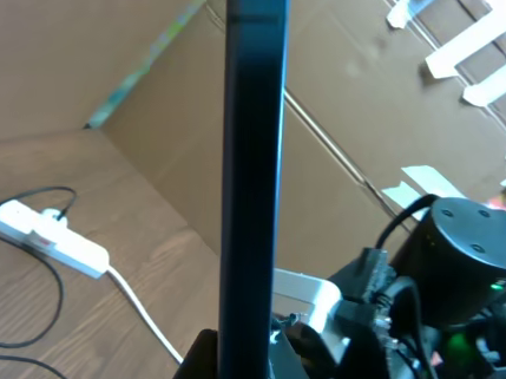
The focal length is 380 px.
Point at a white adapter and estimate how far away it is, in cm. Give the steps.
Location: (34, 229)
Edge pixels: (46, 252), (62, 217)
Apparent size = √((62 - 46)² + (252 - 217)²) = 38 px
Physical size ≈ 6.5 cm
Distance = focal length · physical size / apparent size = 380 · 6.5 / 38 = 65.0 cm
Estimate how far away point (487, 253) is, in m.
0.201
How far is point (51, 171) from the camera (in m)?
0.818
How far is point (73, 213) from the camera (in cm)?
78.7
